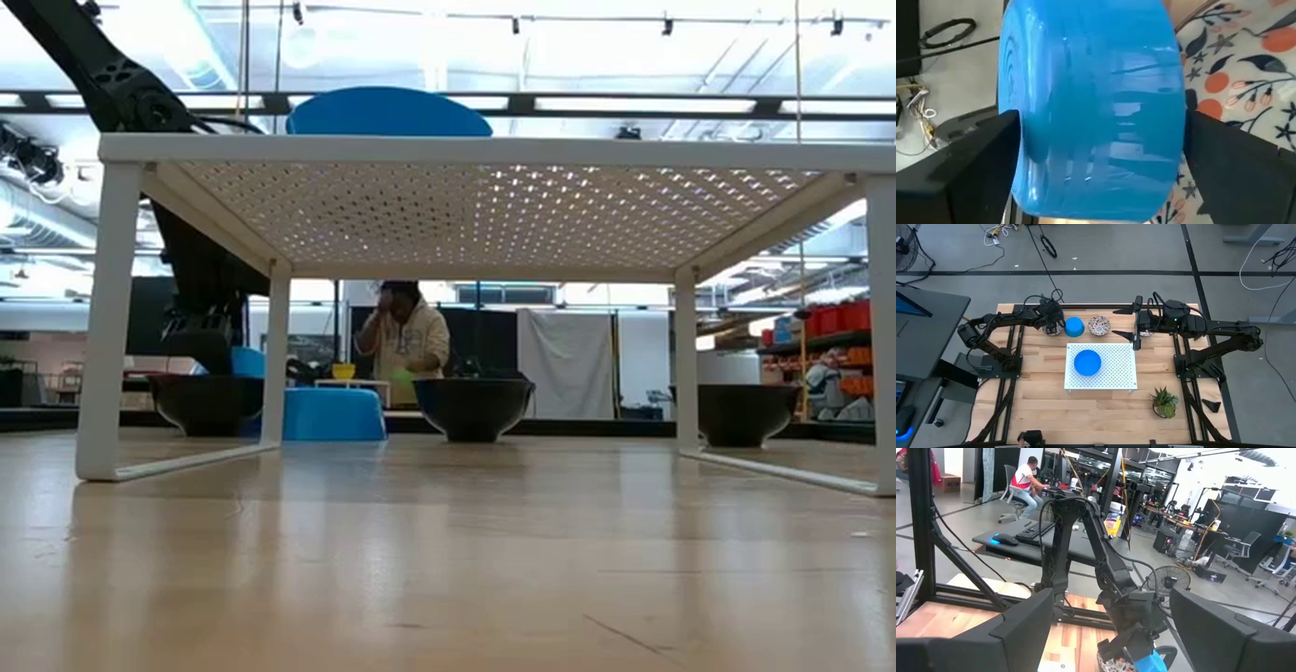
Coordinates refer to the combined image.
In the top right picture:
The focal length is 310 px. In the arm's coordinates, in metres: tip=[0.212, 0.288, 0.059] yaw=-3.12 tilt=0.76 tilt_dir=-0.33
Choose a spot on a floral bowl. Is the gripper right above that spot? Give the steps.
Floral bowl: pixel (1283, 88)
Where the gripper would land: (1103, 125)
Gap right in the picture ≈ 0.044 m
Gap up in the picture ≈ 0.010 m
Picture right, in the arm's axes = (cos(yaw), sin(yaw)) = (cos(-3.12), sin(-3.12)) = (-1.000, -0.022)
Picture up, in the arm's axes = (-sin(yaw), cos(yaw)) = (0.022, -1.000)
Move = gap right × picture right + gap up × picture up = 0.044 × (-1.000, -0.022) + 0.010 × (0.022, -1.000) = (-0.044, -0.011) m
Target = tip + move = (0.212, 0.288) + (-0.044, -0.011) = (0.168, 0.277) m
Distance to move = √((-0.044)² + (-0.011)²) = 0.045 m
Lined up (within 0.02 m)? 0.045 ≥ 0.02, so no
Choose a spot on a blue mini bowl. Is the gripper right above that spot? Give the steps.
Blue mini bowl: pixel (1091, 93)
Where the gripper would land: (1103, 125)
Gap right in the picture ≈ 0.006 m, after correcting for the viewing angle (in raw pixels, the point is left of the landing spot)
Gap up in the picture ≈ 0.014 m
Picture right, in the arm's axes = (cos(yaw), sin(yaw)) = (cos(-3.12), sin(-3.12)) = (-1.000, -0.022)
Picture up, in the arm's axes = (-sin(yaw), cos(yaw)) = (0.022, -1.000)
Move = gap right × picture right + gap up × picture up = 0.006 × (-1.000, -0.022) + 0.014 × (0.022, -1.000) = (-0.006, -0.014) m
Target = tip + move = (0.212, 0.288) + (-0.006, -0.014) = (0.206, 0.274) m
Distance to move = √((-0.006)² + (-0.014)²) = 0.015 m
Lined up (within 0.02 m)? 0.015 < 0.02, so yes
